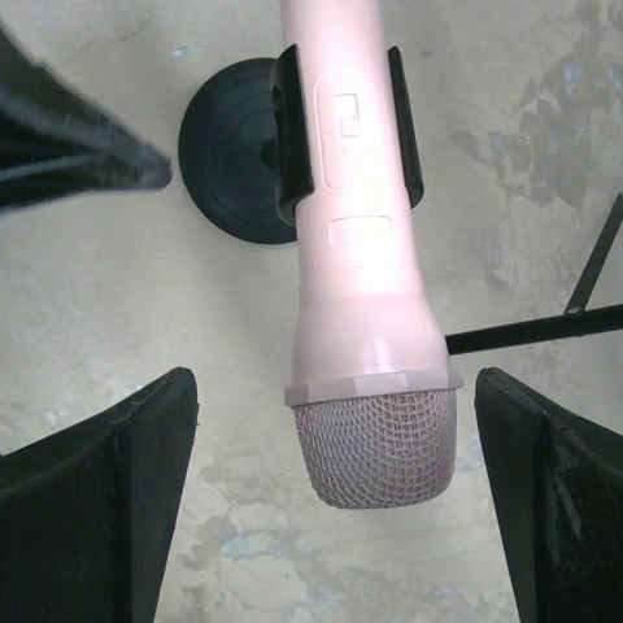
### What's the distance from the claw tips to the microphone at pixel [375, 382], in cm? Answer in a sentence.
The straight-line distance between the gripper tips and the microphone at pixel [375, 382] is 1.5 centimeters.

